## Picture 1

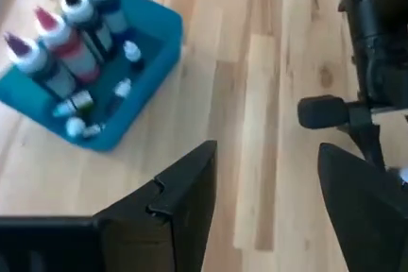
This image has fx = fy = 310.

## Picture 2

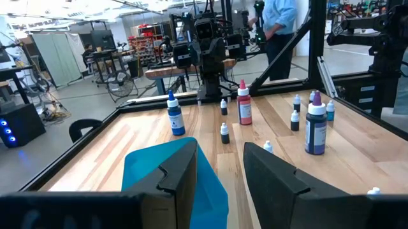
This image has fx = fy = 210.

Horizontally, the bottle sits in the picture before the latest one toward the left.
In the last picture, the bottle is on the right.
